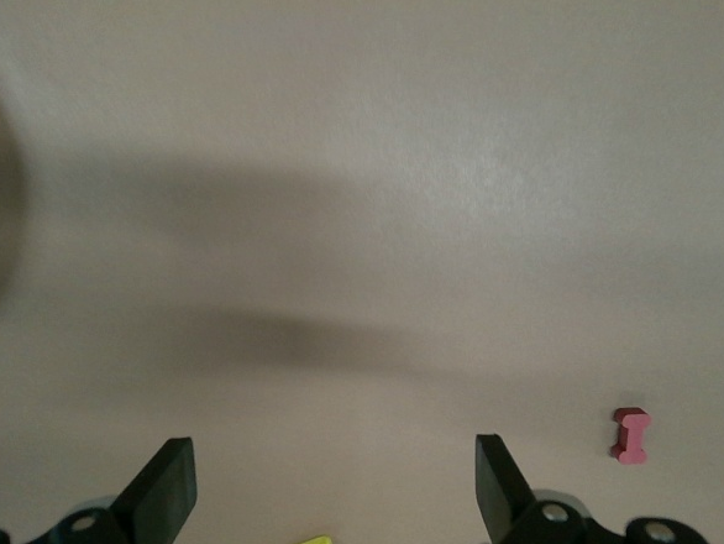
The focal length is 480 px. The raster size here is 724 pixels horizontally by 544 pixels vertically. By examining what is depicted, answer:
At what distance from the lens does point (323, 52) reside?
0.24 metres

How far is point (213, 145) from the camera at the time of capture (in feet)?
0.80

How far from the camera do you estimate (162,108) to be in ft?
0.79

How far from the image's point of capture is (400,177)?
251mm

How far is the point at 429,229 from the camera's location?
0.26 m

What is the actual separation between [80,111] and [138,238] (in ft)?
0.22

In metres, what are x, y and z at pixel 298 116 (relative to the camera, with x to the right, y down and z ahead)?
(-0.032, -0.079, 0.244)

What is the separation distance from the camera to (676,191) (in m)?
0.26

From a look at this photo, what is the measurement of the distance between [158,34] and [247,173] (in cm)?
7.9

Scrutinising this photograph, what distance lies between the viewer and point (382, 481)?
11.17 inches

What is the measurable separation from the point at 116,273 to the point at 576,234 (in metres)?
0.25

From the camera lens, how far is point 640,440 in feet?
0.91

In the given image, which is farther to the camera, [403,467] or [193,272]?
[403,467]

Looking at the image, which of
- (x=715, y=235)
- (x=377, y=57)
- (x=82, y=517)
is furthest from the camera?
(x=715, y=235)

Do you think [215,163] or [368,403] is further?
[368,403]

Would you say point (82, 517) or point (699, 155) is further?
point (699, 155)

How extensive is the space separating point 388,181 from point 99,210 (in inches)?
5.98

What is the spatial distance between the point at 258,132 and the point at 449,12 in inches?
4.45

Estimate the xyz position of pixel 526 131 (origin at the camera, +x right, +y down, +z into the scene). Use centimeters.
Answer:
(8.7, -7.4, 24.8)

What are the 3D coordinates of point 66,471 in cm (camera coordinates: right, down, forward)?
(-17.1, 11.5, 27.6)

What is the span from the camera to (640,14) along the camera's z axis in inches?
9.43

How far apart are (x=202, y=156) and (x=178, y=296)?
0.08 m

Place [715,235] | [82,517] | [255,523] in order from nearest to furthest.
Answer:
[82,517] < [715,235] < [255,523]
